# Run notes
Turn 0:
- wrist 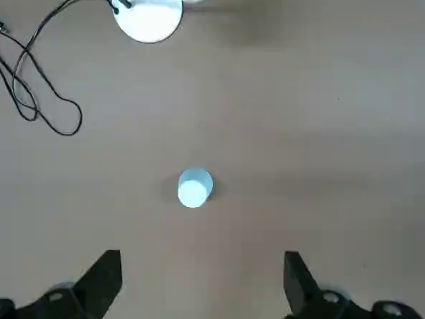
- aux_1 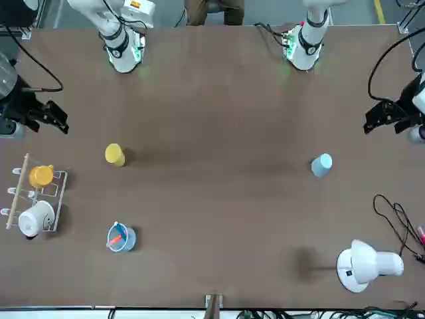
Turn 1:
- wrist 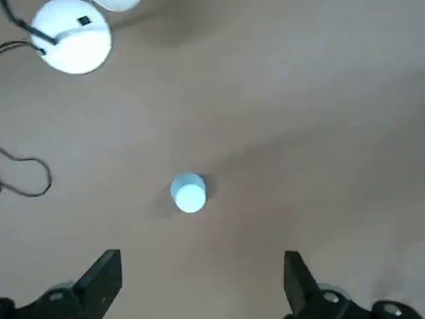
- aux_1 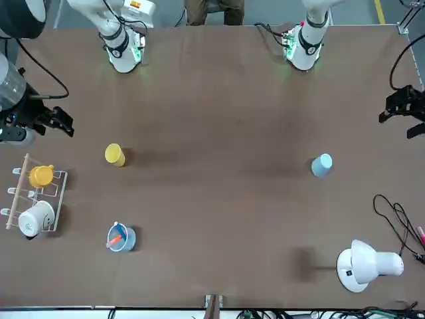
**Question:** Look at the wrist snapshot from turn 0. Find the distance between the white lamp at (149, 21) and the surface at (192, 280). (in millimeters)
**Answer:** From the white lamp at (149, 21) to the surface at (192, 280) it is 582 millimetres.

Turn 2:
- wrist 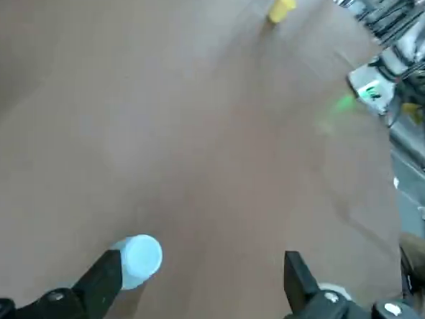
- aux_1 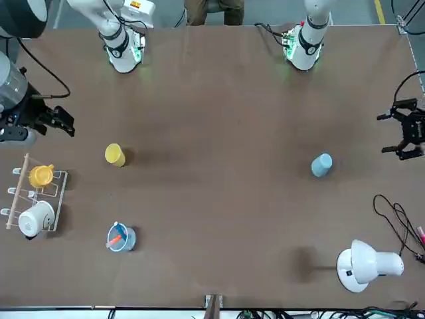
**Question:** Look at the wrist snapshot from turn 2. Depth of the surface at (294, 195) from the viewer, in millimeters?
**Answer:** The camera sees the surface at (294, 195) at a depth of 698 millimetres.

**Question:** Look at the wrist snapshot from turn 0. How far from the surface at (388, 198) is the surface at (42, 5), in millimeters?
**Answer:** The real-world distance between the surface at (42, 5) and the surface at (388, 198) is approximately 851 millimetres.

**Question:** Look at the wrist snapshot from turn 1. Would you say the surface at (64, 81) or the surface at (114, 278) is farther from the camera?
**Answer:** Ranking the surface at (64, 81) and the surface at (114, 278) by depth, the farther comes out as the surface at (64, 81).

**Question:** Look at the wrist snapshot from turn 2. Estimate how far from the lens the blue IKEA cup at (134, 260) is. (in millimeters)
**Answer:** The distance between the camera and the blue IKEA cup at (134, 260) comes out to 372 millimetres.

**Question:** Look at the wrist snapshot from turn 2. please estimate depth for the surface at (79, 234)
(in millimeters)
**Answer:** The surface at (79, 234) appears at a camera distance of 431 millimetres.

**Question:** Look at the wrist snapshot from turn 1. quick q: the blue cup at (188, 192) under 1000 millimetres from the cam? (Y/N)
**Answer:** Y

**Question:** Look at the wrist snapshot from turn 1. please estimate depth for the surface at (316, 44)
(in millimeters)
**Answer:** Looking through the camera, the surface at (316, 44) is about 633 millimetres away.

